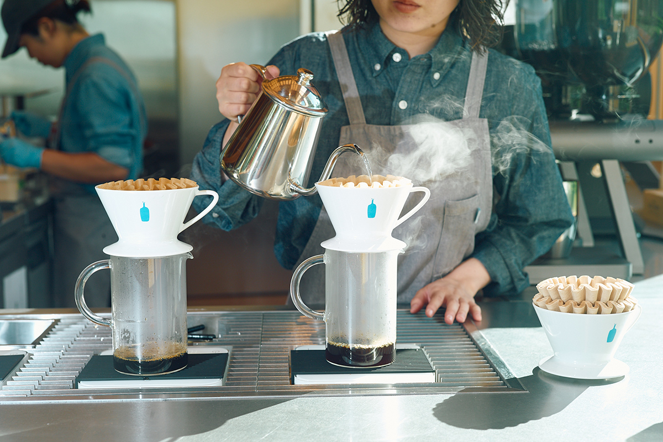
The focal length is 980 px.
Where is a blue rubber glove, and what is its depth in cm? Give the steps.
Location: (30, 124)
Endpoints: (10, 116), (50, 131)
Apparent size = sqrt((50 - 10)**2 + (131 - 116)**2) = 43 px
Real size ~ 11.0 cm
Depth = focal length * real size / apparent size = 980 * 11.0 / 43 = 250.7 cm
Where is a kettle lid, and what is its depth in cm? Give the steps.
Location: (296, 93)
Endpoints: (265, 79), (326, 107)
Apparent size = sqrt((326 - 265)**2 + (107 - 79)**2) = 67 px
Real size ~ 7.5 cm
Depth = focal length * real size / apparent size = 980 * 7.5 / 67 = 109.7 cm
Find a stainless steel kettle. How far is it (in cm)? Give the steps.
Location: (279, 139)
Endpoints: (259, 195), (305, 69)
Apparent size = sqrt((305 - 259)**2 + (195 - 69)**2) = 134 px
Real size ~ 15.4 cm
Depth = focal length * real size / apparent size = 980 * 15.4 / 134 = 112.6 cm
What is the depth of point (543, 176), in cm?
140.5
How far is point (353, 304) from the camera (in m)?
0.995
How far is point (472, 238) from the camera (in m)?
1.414
